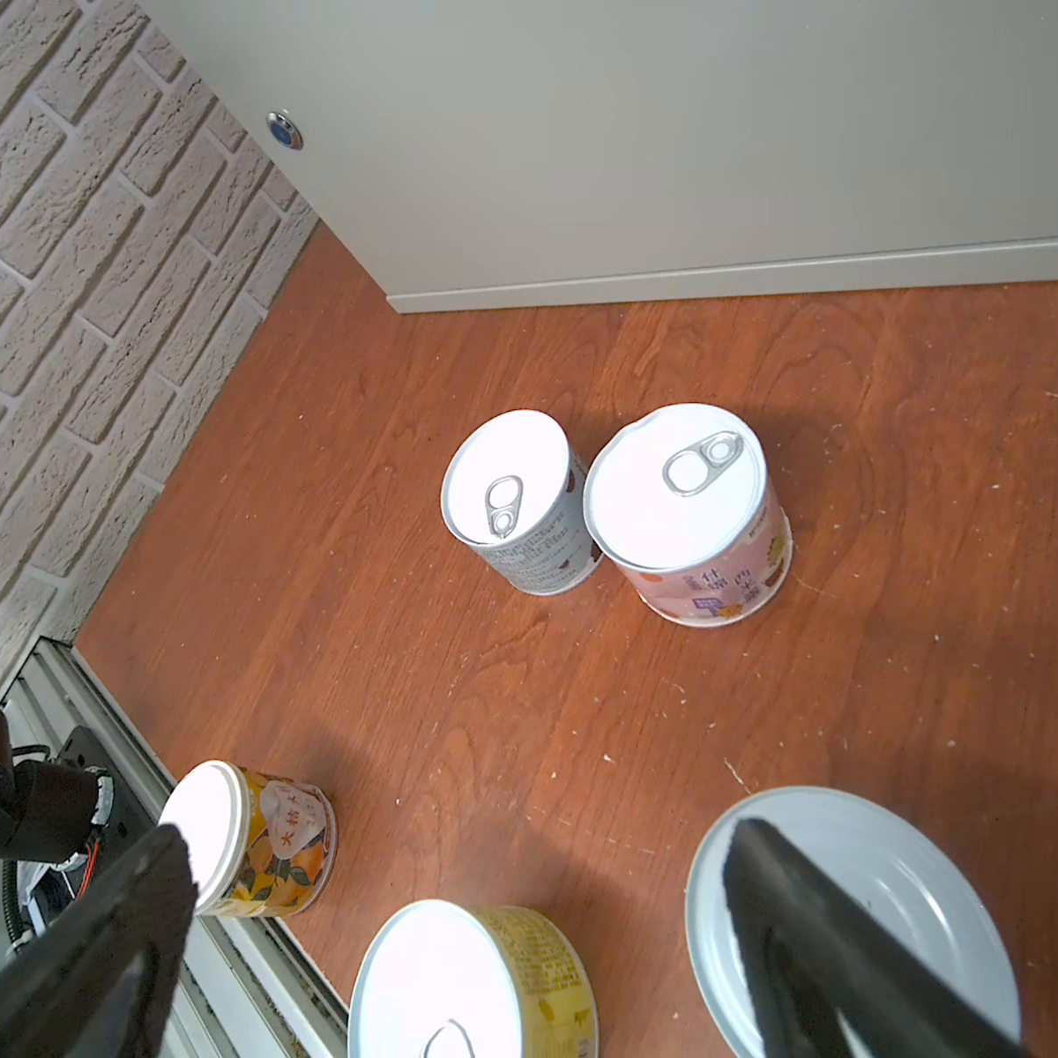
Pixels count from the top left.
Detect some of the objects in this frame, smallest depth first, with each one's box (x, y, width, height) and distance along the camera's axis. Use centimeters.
1. white plate: [686, 786, 334, 272]; 16.1 cm
2. yellow can: [350, 899, 249, 159]; 21.5 cm
3. white can: [585, 404, 208, 223]; 24.4 cm
4. white can: [441, 410, 161, 186]; 29.9 cm
5. orange floral can: [159, 761, 178, 156]; 30.3 cm

